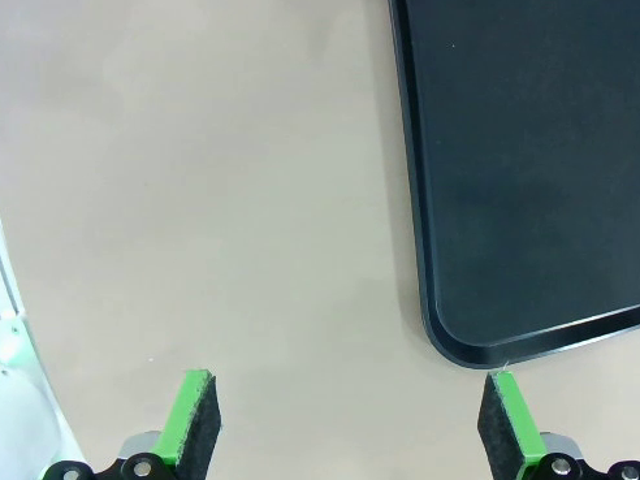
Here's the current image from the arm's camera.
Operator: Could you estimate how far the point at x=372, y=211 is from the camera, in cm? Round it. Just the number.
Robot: 31
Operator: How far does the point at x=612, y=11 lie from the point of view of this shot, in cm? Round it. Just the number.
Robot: 29
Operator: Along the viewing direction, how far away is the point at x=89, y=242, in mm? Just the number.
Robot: 304
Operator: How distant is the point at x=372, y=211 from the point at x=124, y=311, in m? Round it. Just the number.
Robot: 0.19
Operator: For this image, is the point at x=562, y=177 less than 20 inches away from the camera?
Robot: Yes
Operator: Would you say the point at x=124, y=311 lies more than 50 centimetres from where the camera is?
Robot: No
